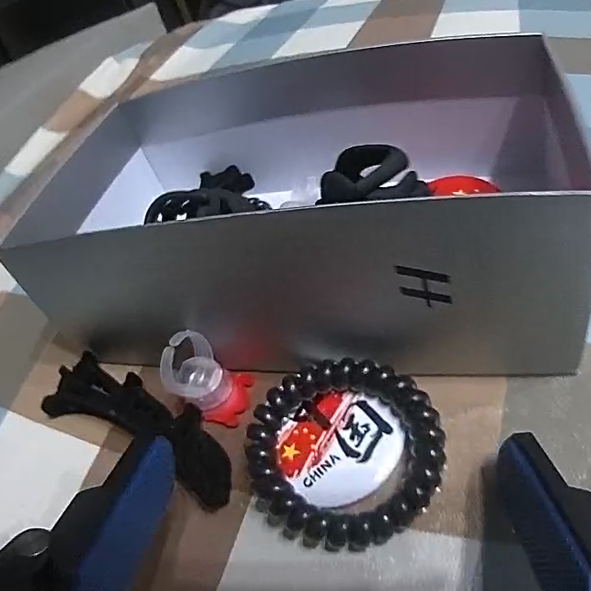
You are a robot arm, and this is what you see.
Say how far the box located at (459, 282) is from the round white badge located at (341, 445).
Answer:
5.4 centimetres
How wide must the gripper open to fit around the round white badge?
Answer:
3.5 centimetres
